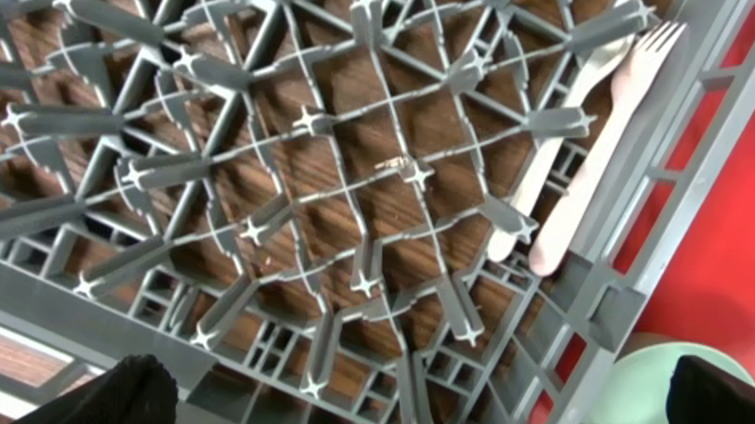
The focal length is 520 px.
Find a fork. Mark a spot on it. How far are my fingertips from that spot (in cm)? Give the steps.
Where the fingertips would meet: at (416, 383), depth ≈ 9.5 cm
Fork: at (635, 76), depth ≈ 28.1 cm
Forward = object depth - fingertip depth = 28.1 - 9.5 = 18.6 cm
Right of the fingertips ≈ 11.7 cm
Down from the fingertips ≈ -10.1 cm
Straight-line distance = √(forward² + right² + down²) = √(18.6² + 11.7² + (-10.1)²) = 24.2 cm
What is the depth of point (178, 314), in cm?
29.4
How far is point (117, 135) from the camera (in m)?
0.28
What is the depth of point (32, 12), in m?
0.28
